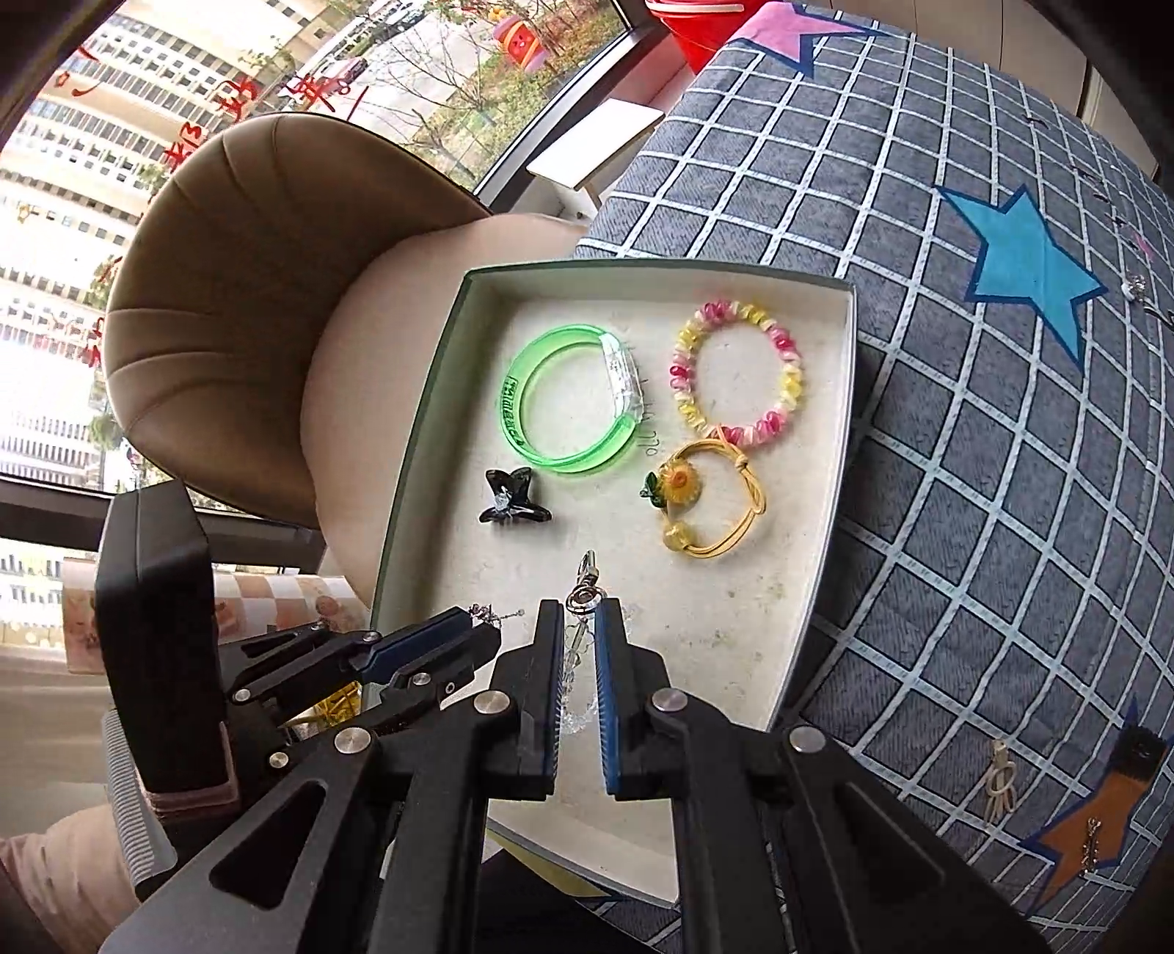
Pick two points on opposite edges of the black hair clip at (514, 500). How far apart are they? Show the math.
Real size ≈ 2.4 cm
Edges: (514, 470), (515, 519)
Size in pixels = √((515 − 514)² + (519 − 470)²) = 49 px
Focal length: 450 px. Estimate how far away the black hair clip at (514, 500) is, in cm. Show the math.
Depth = focal length × real size ÷ size in pixels = 450 × 2.4 ÷ 49 = 22.0 cm
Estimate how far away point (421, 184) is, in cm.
43.4
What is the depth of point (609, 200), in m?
0.242
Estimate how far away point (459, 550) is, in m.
0.252
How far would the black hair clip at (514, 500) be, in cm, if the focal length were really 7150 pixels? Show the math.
Depth = focal length × real size ÷ size in pixels = 7150 × 2.4 ÷ 49 = 350.2 cm
